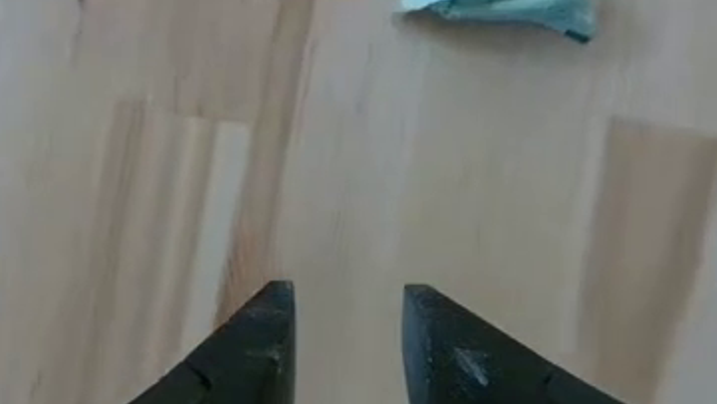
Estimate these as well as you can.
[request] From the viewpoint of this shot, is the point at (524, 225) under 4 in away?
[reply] no
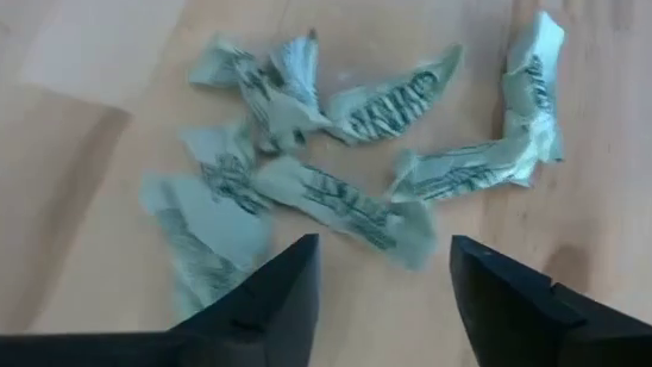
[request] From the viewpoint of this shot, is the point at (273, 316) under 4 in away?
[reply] yes
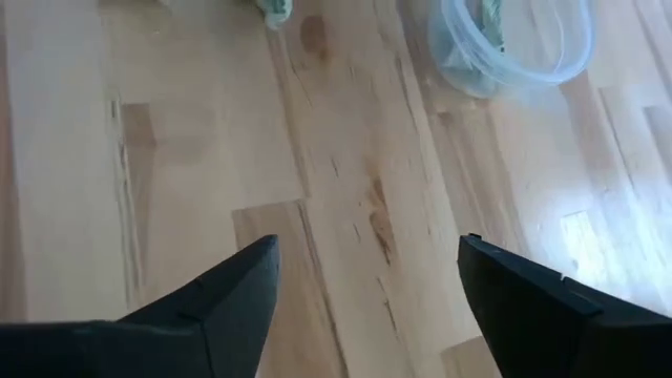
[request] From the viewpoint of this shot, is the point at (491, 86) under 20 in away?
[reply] yes
